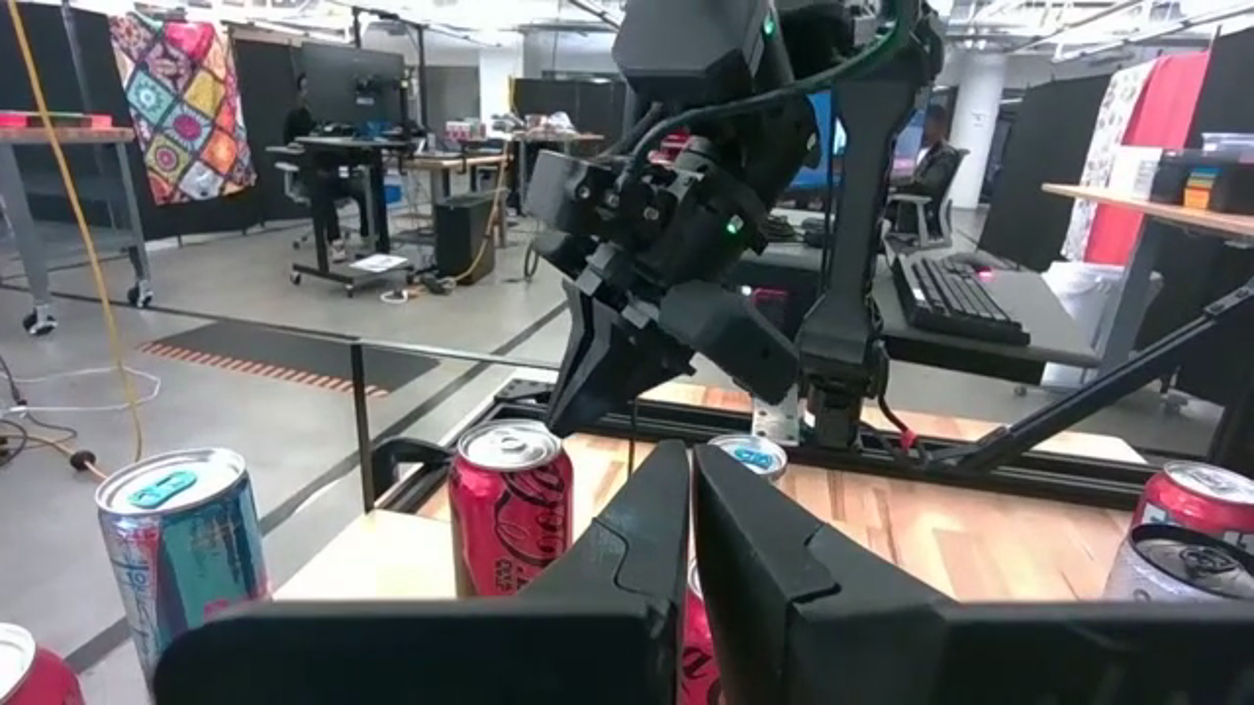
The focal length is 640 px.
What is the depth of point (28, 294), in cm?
359.2
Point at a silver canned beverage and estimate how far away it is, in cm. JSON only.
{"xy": [181, 529], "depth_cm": 25.1}
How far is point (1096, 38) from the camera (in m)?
4.274
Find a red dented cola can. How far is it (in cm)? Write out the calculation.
Position in the image: (512, 476)
Opposite edges: (451, 508), (571, 508)
Size in the image = 571 − 451 = 120 px
Physical size ≈ 6.2 cm
Depth = focal length × physical size / size in the image = 640 × 6.2 / 120 = 33.1 cm
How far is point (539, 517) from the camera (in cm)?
33.3
